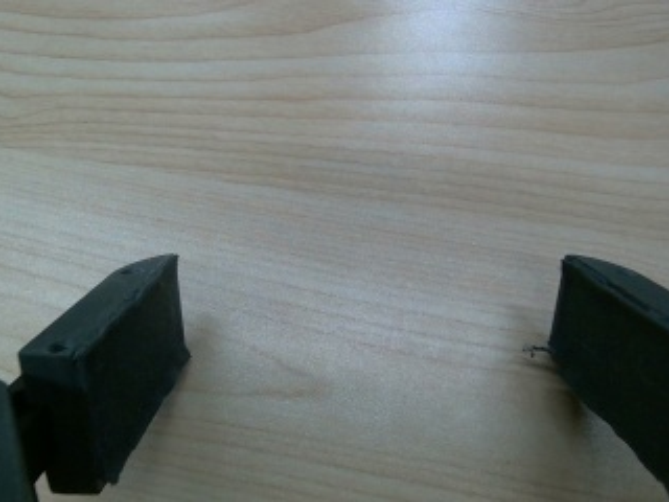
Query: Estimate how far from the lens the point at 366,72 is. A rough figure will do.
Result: 15 cm
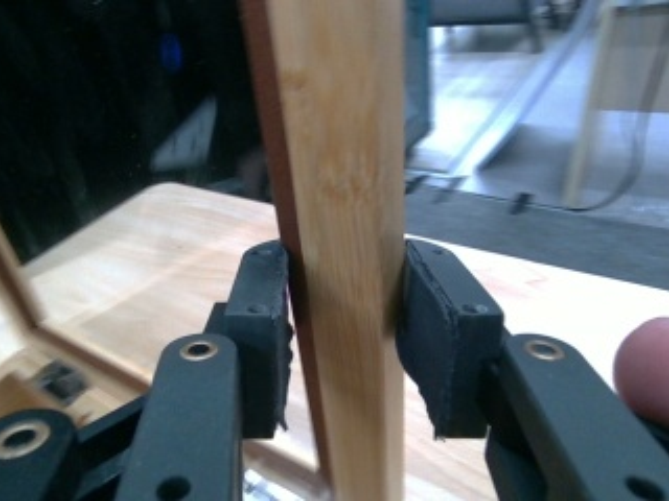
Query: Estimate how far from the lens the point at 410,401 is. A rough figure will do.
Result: 28 cm
